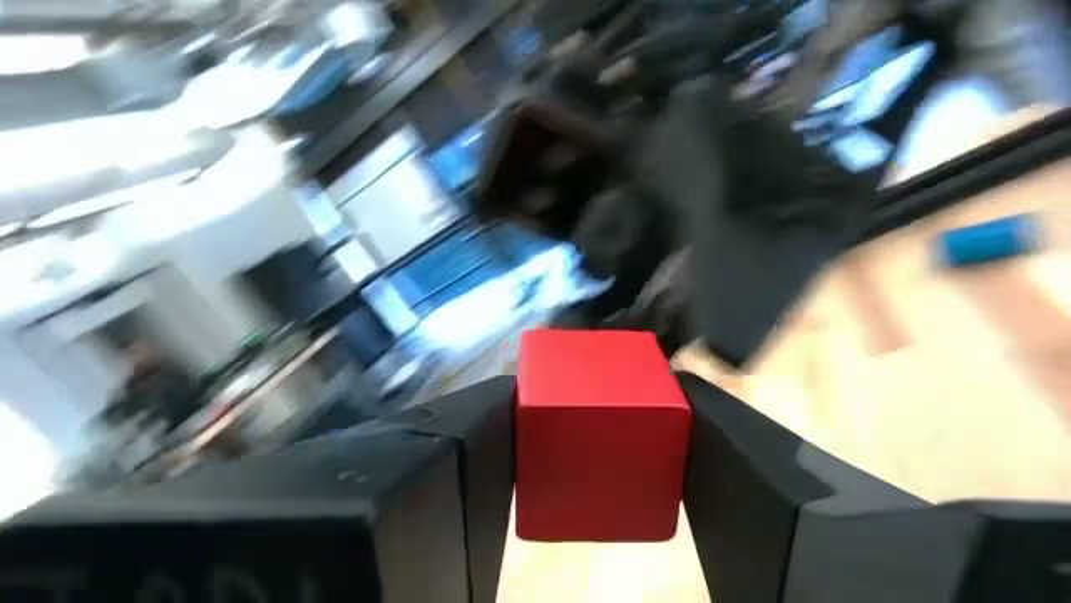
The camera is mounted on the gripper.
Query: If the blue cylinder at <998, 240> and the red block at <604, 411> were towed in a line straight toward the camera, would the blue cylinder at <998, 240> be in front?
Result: no
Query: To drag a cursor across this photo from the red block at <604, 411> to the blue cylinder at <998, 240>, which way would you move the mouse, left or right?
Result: right
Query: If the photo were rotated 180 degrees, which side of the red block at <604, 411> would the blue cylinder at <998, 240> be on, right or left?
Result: left
